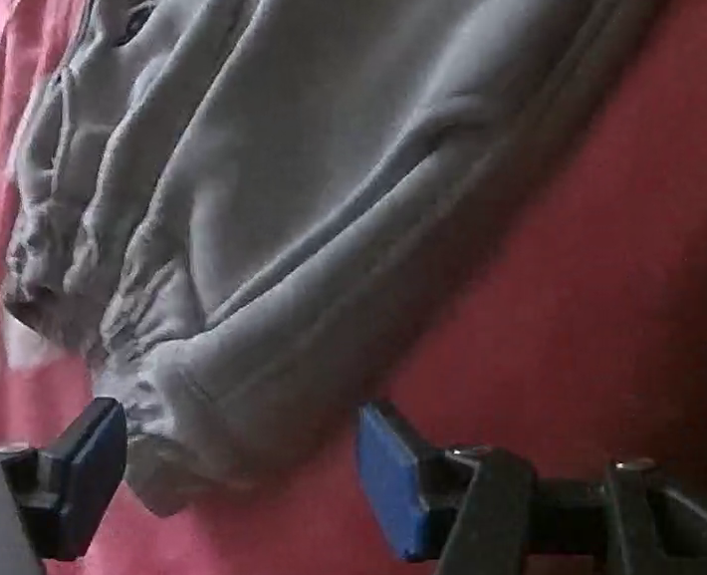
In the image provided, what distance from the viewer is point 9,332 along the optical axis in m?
0.318

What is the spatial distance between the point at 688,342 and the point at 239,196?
0.419ft

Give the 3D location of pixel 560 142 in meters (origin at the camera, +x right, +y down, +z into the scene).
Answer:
(0.049, -0.033, 0.168)

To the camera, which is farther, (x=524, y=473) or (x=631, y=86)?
(x=631, y=86)

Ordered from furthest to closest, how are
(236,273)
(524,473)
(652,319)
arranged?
(236,273), (652,319), (524,473)

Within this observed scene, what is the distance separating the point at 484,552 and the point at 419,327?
0.099m

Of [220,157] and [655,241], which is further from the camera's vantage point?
[220,157]

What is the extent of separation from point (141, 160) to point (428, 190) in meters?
0.128

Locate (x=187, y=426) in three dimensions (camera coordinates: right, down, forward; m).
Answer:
(-0.039, 0.034, 0.174)

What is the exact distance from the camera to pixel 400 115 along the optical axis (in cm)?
19.2

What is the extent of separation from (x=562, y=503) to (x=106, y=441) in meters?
0.075

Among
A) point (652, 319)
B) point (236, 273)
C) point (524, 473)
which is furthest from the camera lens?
point (236, 273)

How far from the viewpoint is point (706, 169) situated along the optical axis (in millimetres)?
151

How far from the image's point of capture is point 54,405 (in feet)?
0.902

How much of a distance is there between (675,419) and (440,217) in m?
0.069

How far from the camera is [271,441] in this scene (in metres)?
0.178

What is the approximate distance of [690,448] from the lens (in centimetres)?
14.0

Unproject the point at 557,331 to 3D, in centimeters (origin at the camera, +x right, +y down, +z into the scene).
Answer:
(4.5, 1.0, 15.9)

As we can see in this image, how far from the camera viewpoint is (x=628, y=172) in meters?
0.159

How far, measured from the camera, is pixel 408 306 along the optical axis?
0.173 metres

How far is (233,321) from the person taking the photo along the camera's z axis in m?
0.175

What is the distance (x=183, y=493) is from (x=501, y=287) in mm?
102

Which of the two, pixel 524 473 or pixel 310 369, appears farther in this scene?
pixel 310 369
